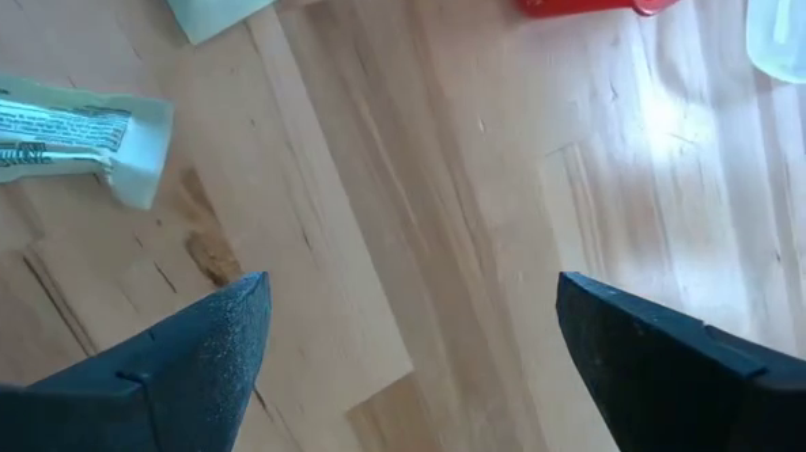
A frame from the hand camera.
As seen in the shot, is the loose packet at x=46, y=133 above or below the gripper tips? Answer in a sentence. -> In the shot, the loose packet at x=46, y=133 is above the gripper tips.
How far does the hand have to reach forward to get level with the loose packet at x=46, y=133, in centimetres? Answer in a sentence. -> Along where the gripper points, the separation between its tips and the loose packet at x=46, y=133 is 2.4 centimetres.
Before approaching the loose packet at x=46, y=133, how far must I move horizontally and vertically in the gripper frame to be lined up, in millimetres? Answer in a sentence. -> In the gripper frame, pointing the fingers straight at the loose packet at x=46, y=133 calls for a shift of 101 millimetres left and 34 millimetres up.
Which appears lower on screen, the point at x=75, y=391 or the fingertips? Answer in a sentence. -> In the photo, the point at x=75, y=391 appears lower than the fingertips.
